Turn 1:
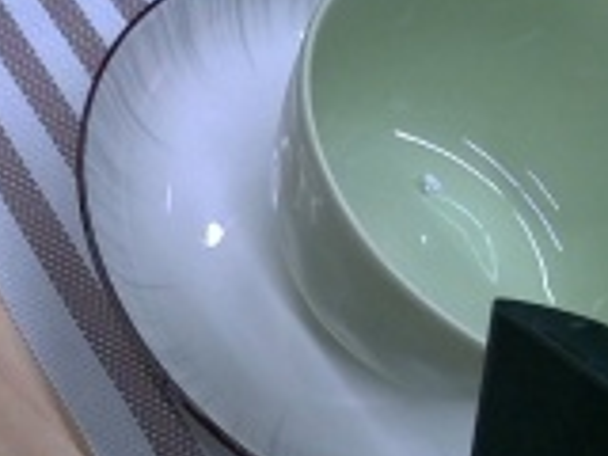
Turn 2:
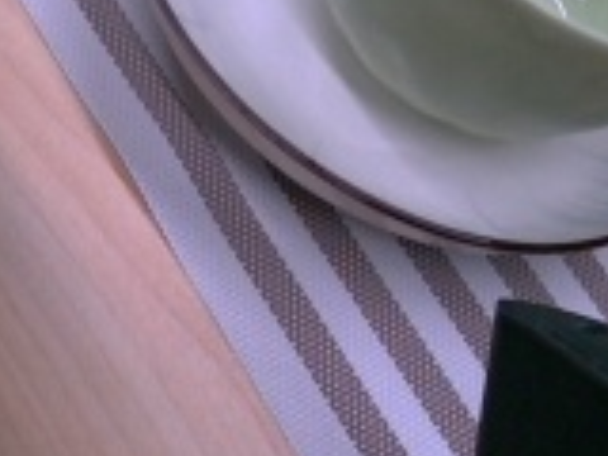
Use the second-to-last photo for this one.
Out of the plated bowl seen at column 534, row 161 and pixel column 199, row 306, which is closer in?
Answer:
Pixel column 199, row 306.
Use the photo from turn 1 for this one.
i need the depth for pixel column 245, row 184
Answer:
Approximately 25.2 cm.
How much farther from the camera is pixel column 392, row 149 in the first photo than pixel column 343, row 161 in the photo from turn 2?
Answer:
3.8 cm.
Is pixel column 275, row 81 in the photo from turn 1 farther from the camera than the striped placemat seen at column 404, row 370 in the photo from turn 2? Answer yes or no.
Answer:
Yes.
